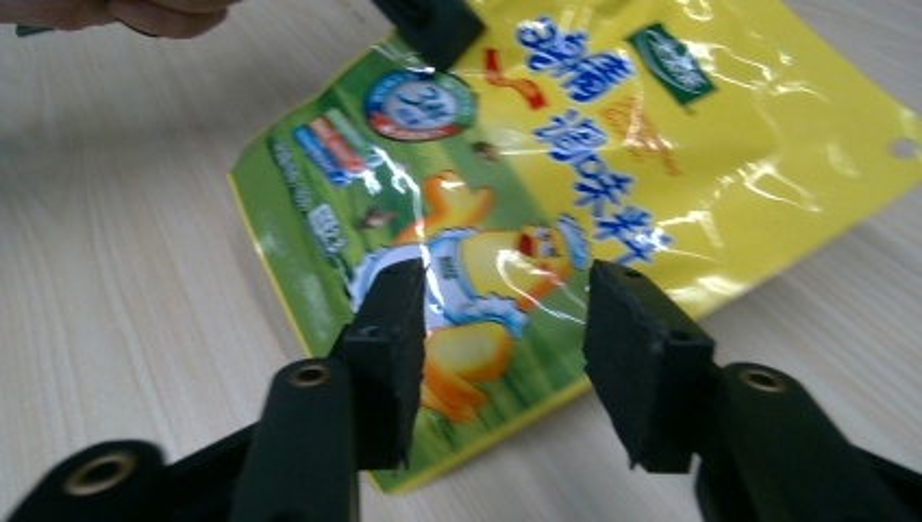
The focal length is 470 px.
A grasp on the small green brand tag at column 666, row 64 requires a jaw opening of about 1.4 cm.
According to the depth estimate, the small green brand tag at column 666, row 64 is 15.5 cm from the camera.
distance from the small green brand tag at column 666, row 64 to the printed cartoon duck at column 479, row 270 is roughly 9.2 cm
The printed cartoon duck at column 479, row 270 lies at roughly 15.2 cm from the camera.
